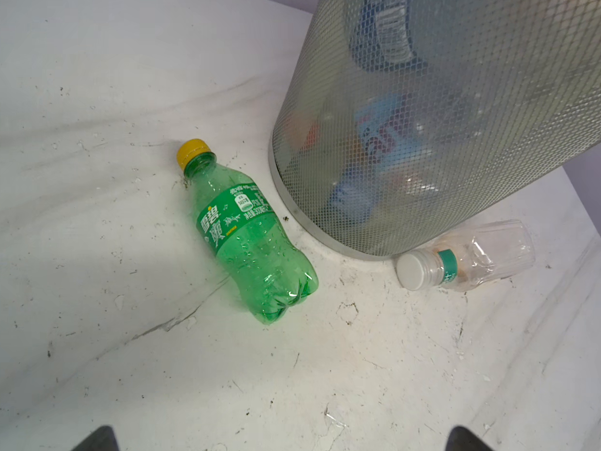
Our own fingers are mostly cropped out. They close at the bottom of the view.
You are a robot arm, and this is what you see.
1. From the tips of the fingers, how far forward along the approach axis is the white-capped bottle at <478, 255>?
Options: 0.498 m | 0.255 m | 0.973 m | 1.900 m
0.255 m
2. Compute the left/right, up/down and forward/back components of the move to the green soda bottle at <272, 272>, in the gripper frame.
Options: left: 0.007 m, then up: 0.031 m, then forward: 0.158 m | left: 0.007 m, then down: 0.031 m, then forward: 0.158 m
left: 0.007 m, then down: 0.031 m, then forward: 0.158 m
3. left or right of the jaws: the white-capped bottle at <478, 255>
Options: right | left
right
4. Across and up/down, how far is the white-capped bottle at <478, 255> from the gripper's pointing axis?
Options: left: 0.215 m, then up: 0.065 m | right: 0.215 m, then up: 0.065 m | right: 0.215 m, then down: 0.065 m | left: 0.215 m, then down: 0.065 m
right: 0.215 m, then down: 0.065 m
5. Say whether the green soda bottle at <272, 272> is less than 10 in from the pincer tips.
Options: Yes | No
Yes
